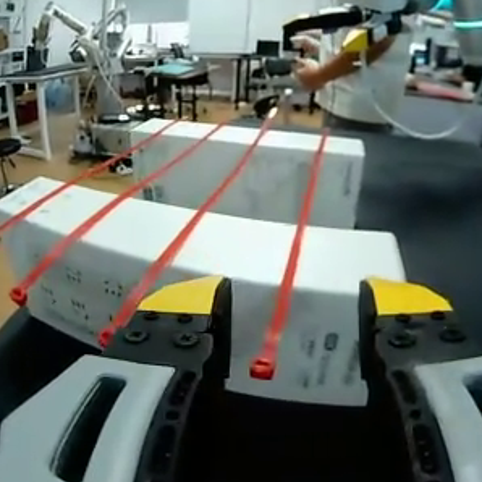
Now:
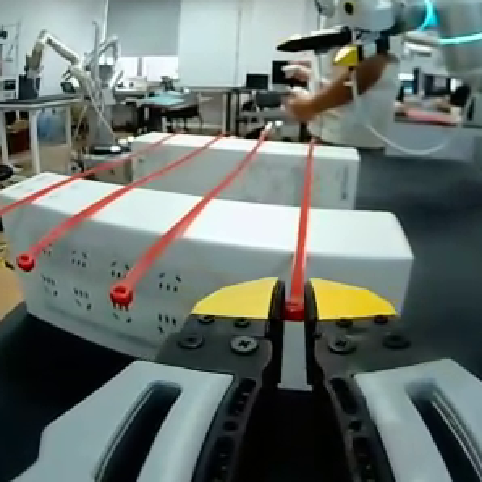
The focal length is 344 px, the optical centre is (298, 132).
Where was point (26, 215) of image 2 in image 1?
[21, 232]
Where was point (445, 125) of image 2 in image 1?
[457, 101]
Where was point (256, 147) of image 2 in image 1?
[258, 139]
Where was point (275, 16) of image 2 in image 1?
out of view
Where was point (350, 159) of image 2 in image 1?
[355, 155]
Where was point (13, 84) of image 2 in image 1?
[21, 56]
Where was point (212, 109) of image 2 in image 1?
[222, 75]
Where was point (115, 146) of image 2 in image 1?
[123, 115]
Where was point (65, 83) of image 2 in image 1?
[74, 52]
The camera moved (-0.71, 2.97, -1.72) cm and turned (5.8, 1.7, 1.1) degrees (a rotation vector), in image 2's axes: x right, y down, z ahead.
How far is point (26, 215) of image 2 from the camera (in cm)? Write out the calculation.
In image 1: (21, 232)
Lens distortion: too large to triangulate
Estimated depth ≈ 17.1 cm
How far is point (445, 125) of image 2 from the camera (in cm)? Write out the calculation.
In image 1: (457, 101)
Lens distortion: too large to triangulate
Estimated depth ≈ 179.8 cm
